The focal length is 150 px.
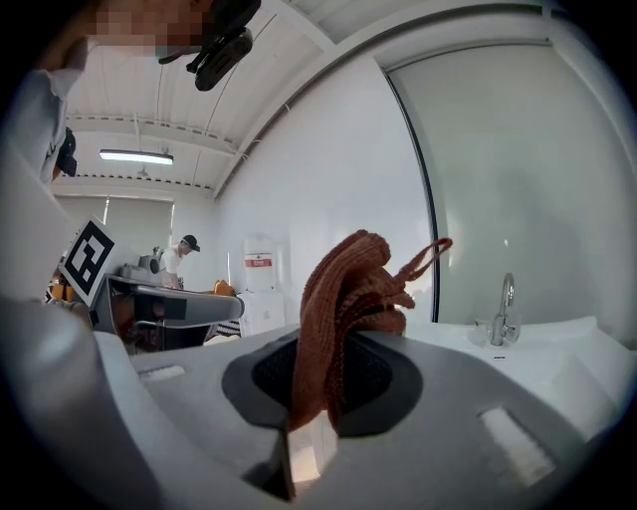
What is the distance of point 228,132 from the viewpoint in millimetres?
1644

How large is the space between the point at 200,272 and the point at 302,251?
10.446 feet

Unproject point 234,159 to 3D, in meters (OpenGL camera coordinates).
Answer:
(-1.411, 1.464, -2.014)

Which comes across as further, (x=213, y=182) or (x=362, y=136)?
(x=213, y=182)

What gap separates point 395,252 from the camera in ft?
2.07

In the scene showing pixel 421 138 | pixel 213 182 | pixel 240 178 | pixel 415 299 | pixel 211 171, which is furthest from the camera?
pixel 213 182

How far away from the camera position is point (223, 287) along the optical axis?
2034mm

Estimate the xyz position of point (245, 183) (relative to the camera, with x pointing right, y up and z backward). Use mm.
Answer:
(-1116, 974, -1957)

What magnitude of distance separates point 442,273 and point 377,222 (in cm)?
40.7

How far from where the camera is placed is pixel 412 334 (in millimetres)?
531

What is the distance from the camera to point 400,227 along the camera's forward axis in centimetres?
61.8

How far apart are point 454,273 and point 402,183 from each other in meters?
0.49

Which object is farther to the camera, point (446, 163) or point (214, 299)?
point (446, 163)

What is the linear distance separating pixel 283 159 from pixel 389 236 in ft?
4.04

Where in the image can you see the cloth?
[343,295]

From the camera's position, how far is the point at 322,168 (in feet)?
3.09

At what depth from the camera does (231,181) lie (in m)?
2.53

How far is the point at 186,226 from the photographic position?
8.751 ft
